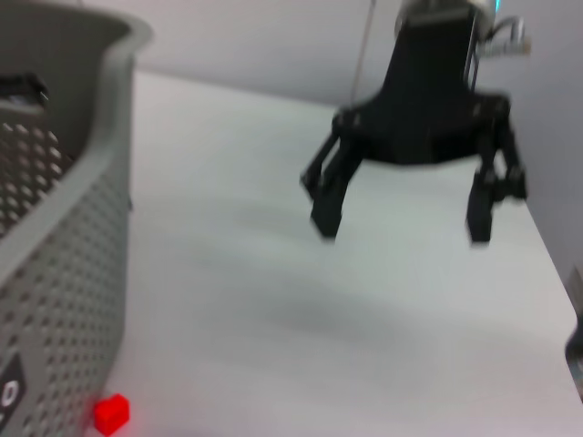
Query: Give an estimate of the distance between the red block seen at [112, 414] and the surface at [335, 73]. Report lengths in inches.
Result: 22.6in
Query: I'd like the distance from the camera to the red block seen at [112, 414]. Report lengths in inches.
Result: 11.2in
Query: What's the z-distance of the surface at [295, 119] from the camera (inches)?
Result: 26.6in
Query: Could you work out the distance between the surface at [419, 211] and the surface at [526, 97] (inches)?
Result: 12.4in
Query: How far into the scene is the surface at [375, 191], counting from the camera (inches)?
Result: 21.6in
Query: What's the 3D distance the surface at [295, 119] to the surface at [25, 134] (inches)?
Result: 15.7in
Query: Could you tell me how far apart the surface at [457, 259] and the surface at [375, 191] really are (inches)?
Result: 4.5in
